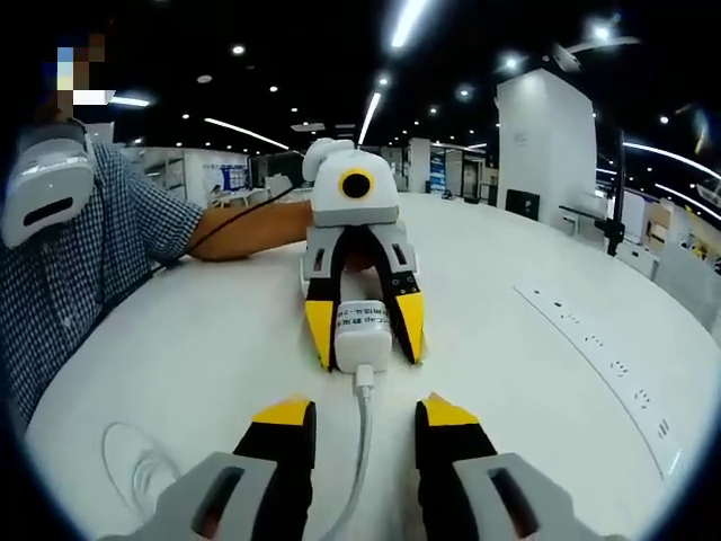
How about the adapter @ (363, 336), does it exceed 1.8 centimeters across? Yes.
